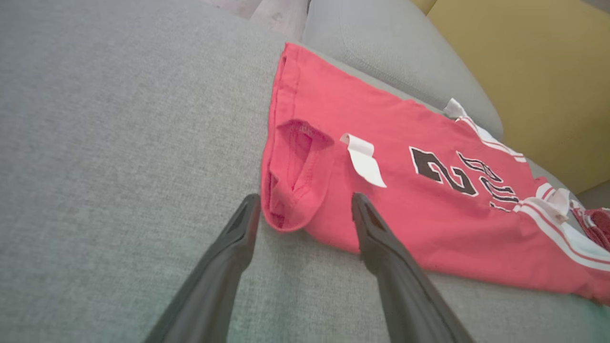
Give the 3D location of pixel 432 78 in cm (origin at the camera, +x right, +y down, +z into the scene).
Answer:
(30.1, -25.1, 54.4)

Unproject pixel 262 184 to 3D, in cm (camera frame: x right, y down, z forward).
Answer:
(-2.7, 0.0, 14.8)

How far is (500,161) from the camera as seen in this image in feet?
1.046

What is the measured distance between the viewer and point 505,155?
341 mm

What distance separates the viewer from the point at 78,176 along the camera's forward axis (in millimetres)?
114

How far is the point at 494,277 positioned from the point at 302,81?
241 millimetres

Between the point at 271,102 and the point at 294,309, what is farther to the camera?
the point at 271,102

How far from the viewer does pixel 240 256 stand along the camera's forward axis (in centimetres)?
7.9

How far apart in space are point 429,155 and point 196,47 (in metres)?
0.250

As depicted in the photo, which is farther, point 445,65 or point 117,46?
point 445,65

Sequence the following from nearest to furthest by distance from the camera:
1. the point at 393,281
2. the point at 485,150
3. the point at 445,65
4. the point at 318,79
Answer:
1. the point at 393,281
2. the point at 318,79
3. the point at 485,150
4. the point at 445,65

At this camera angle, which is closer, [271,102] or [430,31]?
[271,102]

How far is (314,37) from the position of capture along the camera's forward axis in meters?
0.640

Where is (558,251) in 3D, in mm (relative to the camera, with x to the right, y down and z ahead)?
(259, 69, 225)

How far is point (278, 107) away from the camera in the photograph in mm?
191

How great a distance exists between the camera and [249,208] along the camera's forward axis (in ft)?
0.308

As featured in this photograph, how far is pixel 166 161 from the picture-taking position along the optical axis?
13.5cm

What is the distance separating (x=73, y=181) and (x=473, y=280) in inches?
10.62

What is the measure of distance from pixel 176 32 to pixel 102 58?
0.246 ft

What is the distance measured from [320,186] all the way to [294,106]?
0.088 metres

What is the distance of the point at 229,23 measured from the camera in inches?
10.27

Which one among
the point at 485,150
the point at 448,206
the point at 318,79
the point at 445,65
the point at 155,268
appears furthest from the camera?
the point at 445,65

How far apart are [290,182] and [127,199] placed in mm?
89
